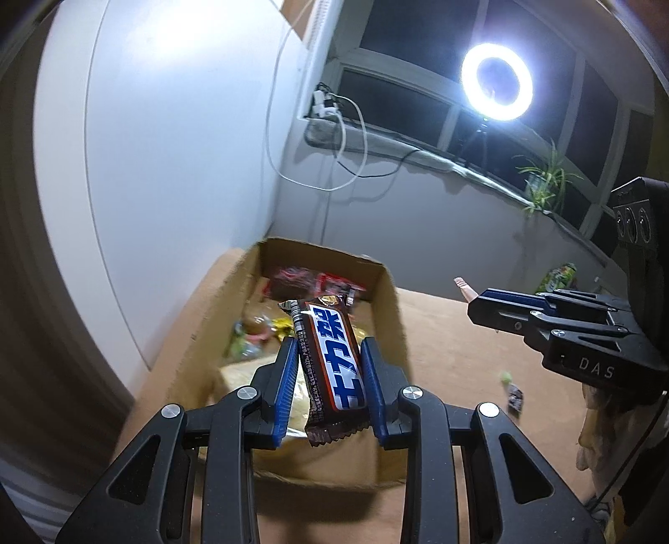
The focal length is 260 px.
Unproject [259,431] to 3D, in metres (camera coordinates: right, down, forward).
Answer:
(-0.021, 0.047, 0.066)

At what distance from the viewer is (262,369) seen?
0.307 ft

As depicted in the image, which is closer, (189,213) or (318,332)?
(318,332)

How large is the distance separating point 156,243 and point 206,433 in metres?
0.192

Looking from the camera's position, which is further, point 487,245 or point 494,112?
point 487,245

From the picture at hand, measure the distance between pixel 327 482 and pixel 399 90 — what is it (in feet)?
5.140

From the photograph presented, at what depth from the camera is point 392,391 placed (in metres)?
0.080

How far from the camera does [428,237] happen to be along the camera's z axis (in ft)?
2.512

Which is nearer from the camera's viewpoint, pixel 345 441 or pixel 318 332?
pixel 318 332

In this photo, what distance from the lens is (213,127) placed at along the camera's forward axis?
0.752 feet

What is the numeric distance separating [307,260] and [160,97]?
251 mm

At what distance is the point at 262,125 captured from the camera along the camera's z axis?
384mm

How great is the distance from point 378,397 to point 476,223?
2.696 feet

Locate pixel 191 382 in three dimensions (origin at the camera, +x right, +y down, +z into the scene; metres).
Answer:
(-0.102, 0.077, 0.159)

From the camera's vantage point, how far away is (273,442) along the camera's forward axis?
66mm

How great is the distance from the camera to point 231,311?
244 millimetres

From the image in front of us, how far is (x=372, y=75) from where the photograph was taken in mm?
1057

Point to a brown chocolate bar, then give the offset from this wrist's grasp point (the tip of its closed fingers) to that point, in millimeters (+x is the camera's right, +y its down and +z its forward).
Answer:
(332, 364), offset (1, 3, -23)
